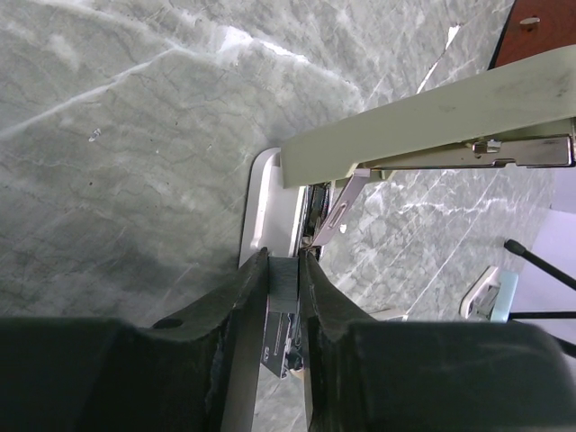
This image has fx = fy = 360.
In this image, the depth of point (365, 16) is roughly 17.9 centimetres.
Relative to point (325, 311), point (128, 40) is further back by 2.4 centimetres.
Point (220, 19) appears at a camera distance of 12.5 centimetres.
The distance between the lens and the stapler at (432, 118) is 9.5 centimetres.
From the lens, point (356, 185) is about 13.0 centimetres away.
